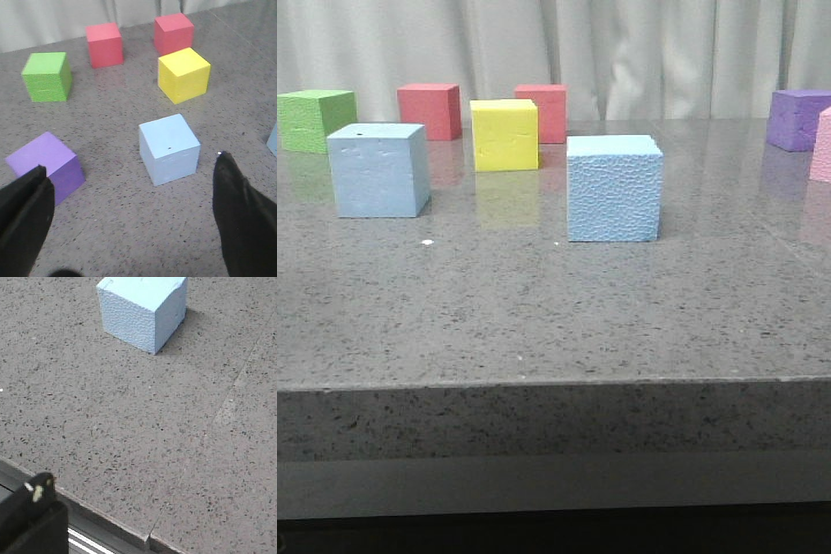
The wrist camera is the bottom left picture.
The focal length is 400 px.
> what is distance of the pebbled block at [143, 301] to the camera
(Unit: inches)
approx. 13.5 in
> Given 20 in, is the point at [229, 386] nearer the camera than that? Reply YES or NO.
YES
> distance camera the point at [82, 432]
(Unit: inches)
approx. 13.7 in
> Distance from the point at [240, 340] to the pebbled block at [143, 301]? (Unit: inches)
approx. 4.5 in
